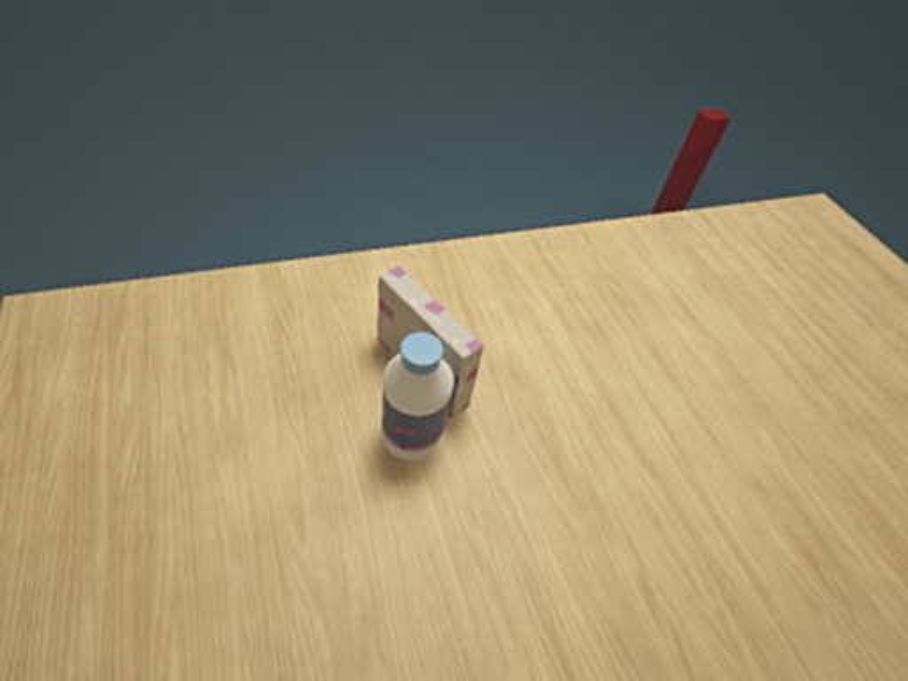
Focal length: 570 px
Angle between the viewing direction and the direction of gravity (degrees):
41
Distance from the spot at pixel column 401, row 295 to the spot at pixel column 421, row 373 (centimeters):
9.9
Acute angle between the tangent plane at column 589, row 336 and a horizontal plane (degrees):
0
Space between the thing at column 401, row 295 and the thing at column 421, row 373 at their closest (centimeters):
1.0
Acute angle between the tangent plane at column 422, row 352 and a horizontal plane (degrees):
0
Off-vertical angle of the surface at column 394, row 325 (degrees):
0
